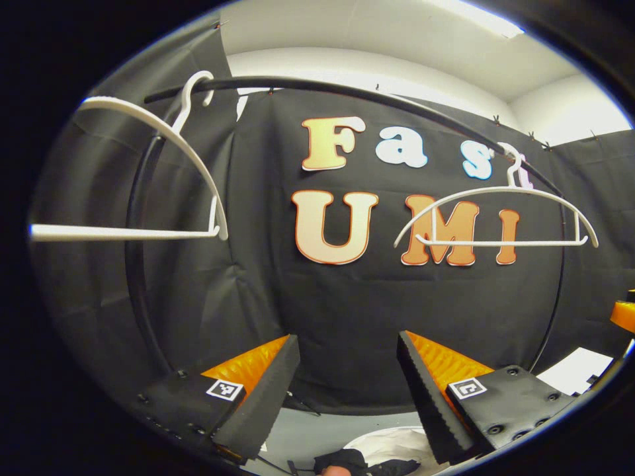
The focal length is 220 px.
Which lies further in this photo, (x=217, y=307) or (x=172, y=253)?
(x=217, y=307)

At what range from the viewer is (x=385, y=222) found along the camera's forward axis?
2.738 feet

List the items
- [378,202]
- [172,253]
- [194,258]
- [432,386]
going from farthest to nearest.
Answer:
[378,202]
[194,258]
[172,253]
[432,386]

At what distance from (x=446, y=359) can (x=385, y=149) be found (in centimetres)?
94.9

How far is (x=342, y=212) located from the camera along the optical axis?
0.854 meters

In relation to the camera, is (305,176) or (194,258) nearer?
(194,258)

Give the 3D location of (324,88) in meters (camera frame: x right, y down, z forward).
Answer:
(0.000, -0.176, 0.169)

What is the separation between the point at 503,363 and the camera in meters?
0.718

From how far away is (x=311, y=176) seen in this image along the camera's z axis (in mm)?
864

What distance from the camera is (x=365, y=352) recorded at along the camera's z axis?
864 millimetres

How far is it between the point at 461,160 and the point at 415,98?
488mm

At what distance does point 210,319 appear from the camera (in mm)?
704

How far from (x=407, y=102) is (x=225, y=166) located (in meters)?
0.845

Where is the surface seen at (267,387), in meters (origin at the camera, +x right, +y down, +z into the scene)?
(-0.028, 0.082, 0.077)

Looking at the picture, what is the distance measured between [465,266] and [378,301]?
454mm

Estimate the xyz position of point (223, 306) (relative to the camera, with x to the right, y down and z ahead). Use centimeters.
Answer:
(-39.7, 31.5, 77.7)

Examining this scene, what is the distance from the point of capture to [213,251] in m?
0.775

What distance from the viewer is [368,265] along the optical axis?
84.9cm

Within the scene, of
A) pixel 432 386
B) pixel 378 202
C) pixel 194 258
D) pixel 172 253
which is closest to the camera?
pixel 432 386

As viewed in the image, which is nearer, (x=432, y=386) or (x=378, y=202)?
(x=432, y=386)

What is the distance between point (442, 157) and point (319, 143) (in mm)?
577

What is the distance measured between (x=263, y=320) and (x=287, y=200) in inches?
24.47

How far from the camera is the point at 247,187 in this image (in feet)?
2.865
